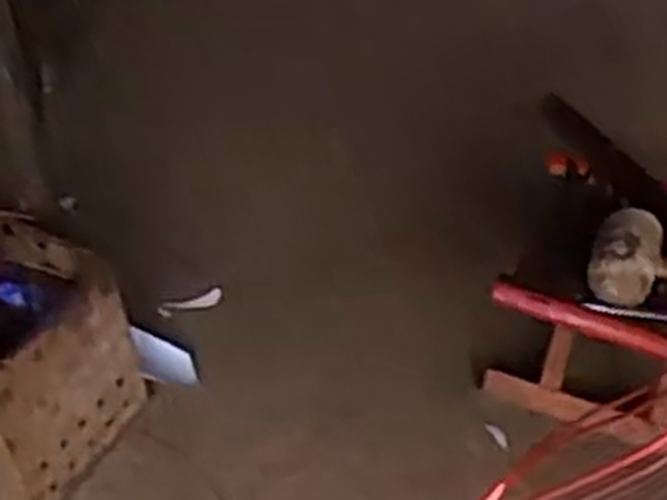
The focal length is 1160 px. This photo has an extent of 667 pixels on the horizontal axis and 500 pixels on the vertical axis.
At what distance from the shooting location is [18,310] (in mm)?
1236

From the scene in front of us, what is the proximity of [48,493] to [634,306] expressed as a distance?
63.6cm

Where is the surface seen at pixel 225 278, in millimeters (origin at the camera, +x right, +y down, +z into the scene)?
(-142, 38, 1553)

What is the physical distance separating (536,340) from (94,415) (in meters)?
0.543

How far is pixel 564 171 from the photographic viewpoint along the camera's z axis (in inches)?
51.05

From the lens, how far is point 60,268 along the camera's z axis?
122.2cm

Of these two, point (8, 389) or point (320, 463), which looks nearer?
point (8, 389)

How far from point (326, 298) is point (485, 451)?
1.116ft

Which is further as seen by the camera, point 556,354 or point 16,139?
point 16,139

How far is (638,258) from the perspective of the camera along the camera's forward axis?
1.152 metres

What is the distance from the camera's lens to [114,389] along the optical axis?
1248mm

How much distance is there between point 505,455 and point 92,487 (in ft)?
1.464

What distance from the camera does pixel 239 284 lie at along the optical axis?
1541mm

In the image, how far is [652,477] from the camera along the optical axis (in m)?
1.174

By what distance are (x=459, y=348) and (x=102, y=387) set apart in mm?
453

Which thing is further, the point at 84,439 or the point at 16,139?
the point at 16,139

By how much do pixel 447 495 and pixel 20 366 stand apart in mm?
451

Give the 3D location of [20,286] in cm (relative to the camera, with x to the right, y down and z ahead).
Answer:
(-31.9, 3.8, 122.7)

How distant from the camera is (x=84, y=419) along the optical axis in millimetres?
1232

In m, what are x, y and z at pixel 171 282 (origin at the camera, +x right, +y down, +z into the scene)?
(-0.202, 0.041, 1.483)

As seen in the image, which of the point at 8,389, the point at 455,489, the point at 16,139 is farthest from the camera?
the point at 16,139

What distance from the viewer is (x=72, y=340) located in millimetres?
1176

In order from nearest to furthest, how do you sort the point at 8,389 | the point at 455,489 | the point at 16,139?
1. the point at 8,389
2. the point at 455,489
3. the point at 16,139
